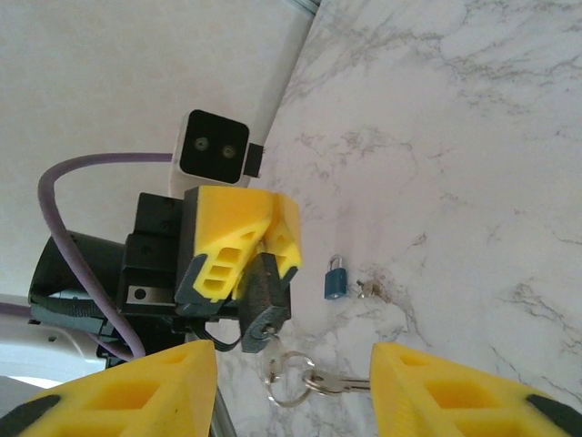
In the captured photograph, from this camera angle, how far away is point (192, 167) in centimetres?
22.4

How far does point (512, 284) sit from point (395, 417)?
0.546 ft

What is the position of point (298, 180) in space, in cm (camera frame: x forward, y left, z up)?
(49.9, -1.1, 5.7)

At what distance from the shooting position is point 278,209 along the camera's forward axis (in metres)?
0.15

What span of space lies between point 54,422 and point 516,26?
13.39 inches

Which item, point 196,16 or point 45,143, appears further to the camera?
point 196,16

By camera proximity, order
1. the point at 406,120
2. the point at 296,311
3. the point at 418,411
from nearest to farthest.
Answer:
the point at 418,411, the point at 406,120, the point at 296,311

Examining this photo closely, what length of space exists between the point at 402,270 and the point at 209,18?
25.14 inches

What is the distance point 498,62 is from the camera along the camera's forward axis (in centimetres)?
26.5

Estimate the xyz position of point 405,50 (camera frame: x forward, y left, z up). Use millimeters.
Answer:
(380, -122, 183)

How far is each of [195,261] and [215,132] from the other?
0.333 feet

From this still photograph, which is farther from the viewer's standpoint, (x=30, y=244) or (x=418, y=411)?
(x=30, y=244)

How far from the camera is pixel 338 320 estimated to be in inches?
12.74

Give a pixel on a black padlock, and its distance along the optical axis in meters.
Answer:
(264, 296), 0.136 meters

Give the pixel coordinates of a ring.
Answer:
(289, 378)

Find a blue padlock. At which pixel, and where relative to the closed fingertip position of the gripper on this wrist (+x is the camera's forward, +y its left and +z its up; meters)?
(335, 278), offset (0.241, -0.041, -0.017)

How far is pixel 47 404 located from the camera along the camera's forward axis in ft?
0.20

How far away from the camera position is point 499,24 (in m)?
0.28

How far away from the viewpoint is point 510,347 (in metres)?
0.19

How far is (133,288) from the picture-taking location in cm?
19.4
